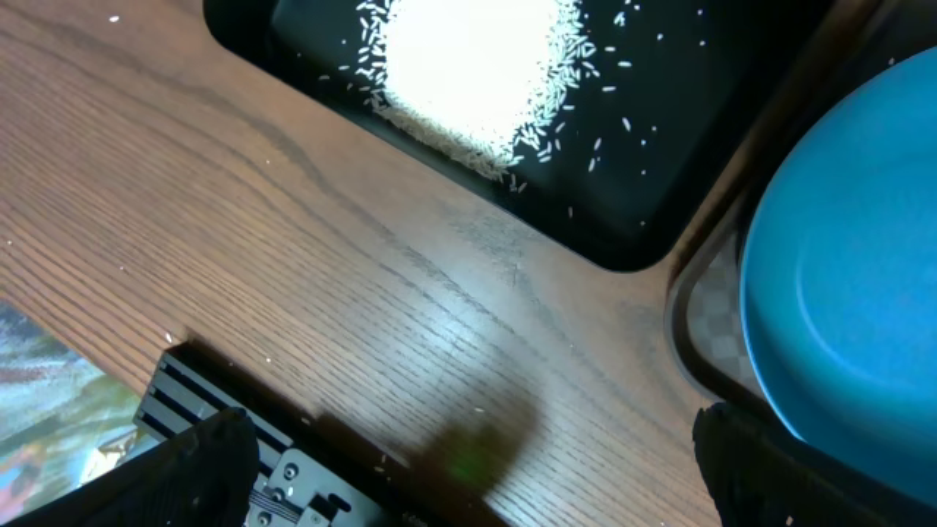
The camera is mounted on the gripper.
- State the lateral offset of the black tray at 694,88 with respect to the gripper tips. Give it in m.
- For the black tray at 694,88: 0.113 m right.
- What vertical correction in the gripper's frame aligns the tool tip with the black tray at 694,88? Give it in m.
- The gripper should go 0.047 m up.
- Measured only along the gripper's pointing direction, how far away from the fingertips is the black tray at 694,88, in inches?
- Still 7.3 in.
